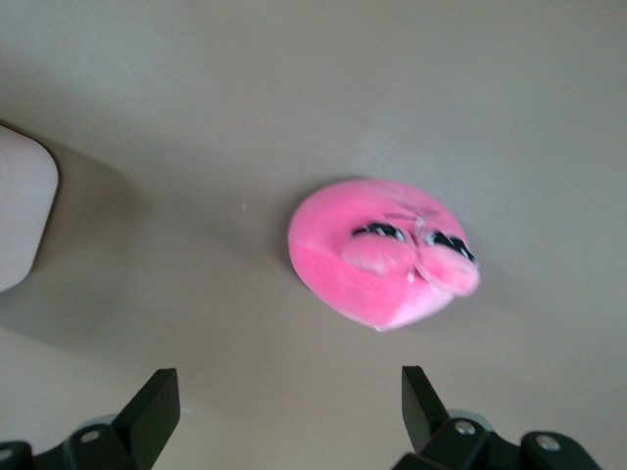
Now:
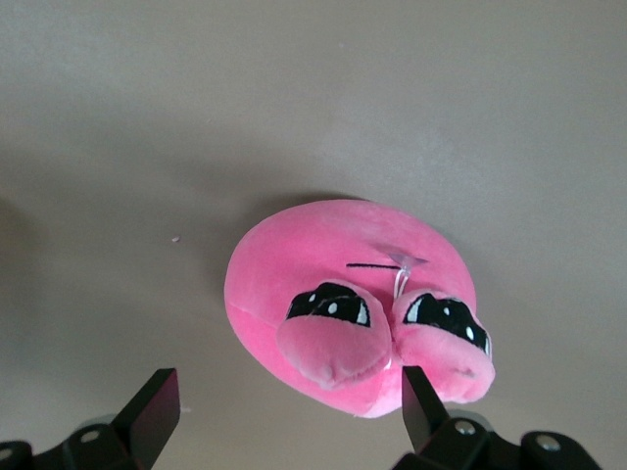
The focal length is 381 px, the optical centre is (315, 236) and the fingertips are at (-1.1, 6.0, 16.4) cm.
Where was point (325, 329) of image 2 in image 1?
[378, 240]
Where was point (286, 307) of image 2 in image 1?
[345, 237]
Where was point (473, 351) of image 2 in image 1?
[466, 261]
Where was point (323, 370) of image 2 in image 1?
[379, 259]
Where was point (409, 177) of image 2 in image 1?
[423, 169]
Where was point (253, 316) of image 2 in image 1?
[315, 249]
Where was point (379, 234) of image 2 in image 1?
[405, 199]
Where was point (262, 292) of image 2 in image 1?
[324, 231]
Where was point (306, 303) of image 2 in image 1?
[361, 228]
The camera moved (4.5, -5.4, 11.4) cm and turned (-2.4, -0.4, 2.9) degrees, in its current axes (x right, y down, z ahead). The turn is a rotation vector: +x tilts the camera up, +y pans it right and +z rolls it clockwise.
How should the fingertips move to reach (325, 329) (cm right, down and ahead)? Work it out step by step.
In image 1: (378, 240)
Lens distortion: small
Corrected for the turn = (378, 240) rotated by (2.4, 0.4, -2.9) degrees = (380, 221)
Shift in y = 221 - 329 = -108 px
Pixels from centre = 221 - 236 = -15 px
Depth = (focal length × move down - pixels from centre × move ahead) / shift = (381 × (-5.4) - (-15) × 11.4) / (-108) = (-2057.4 - (-171)) / (-108) = -1886.4 / (-108) = 17.5 cm
Right of the camera = (x - centre x) × depth / focal length = (325 - 315) × 17.5 / 381 = 0.5 cm
Down from the camera = (y - centre y) × depth / focal length = (329 - 236) × 17.5 / 381 = 4.3 cm
Offset = (right, down, depth) - fingertips = (0.5, 4.3, 17.5) - (-1.1, 6.0, 16.4) = (1.6, -1.7, 1.1) cm
Between the fingers? maybe
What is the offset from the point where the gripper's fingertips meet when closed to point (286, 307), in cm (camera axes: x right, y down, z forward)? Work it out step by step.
In image 1: (345, 237)
Lens distortion: small
Corrected for the turn = (345, 237) rotated by (2.4, 0.4, -2.9) degrees = (347, 219)
Shift in y = 219 - 307 = -88 px
Pixels from centre = 219 - 236 = -17 px
Depth = (focal length × move down - pixels from centre × move ahead) / shift = (381 × (-5.4) - (-17) × 11.4) / (-88) = (-2057.4 - (-193.8)) / (-88) = -1863.6 / (-88) = 21.2 cm
Right of the camera = (x - centre x) × depth / focal length = (286 - 315) × 21.2 / 381 = -1.6 cm
Down from the camera = (y - centre y) × depth / focal length = (307 - 236) × 21.2 / 381 = 4.0 cm
Offset = (right, down, depth) - fingertips = (-1.6, 4.0, 21.2) - (-1.1, 6.0, 16.4) = (-0.5, -2.0, 4.8) cm
Between the fingers? no
